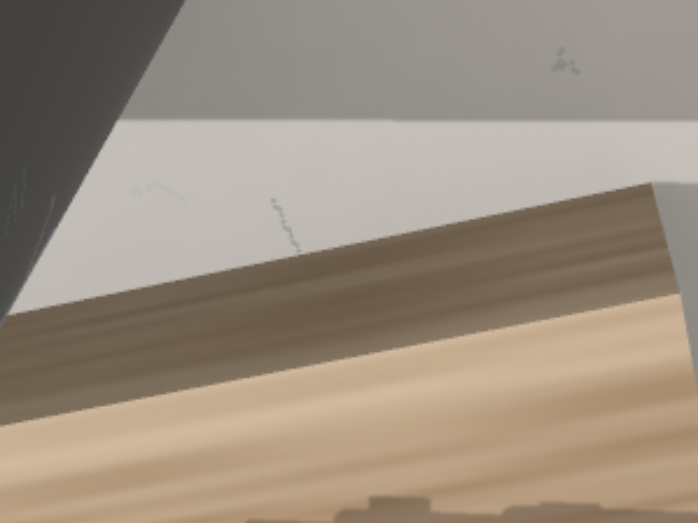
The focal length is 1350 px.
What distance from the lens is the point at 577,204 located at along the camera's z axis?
13.9 centimetres

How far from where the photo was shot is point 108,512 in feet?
0.446

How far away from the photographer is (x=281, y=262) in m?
0.146

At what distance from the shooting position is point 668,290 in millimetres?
120

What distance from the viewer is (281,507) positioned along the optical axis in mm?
134

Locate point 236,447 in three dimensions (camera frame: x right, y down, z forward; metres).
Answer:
(-0.011, 0.018, 0.131)

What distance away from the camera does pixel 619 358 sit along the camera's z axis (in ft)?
0.402

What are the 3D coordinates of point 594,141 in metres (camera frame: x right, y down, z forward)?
(0.025, -0.012, 0.137)

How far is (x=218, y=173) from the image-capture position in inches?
5.59

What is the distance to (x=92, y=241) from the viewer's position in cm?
14.7
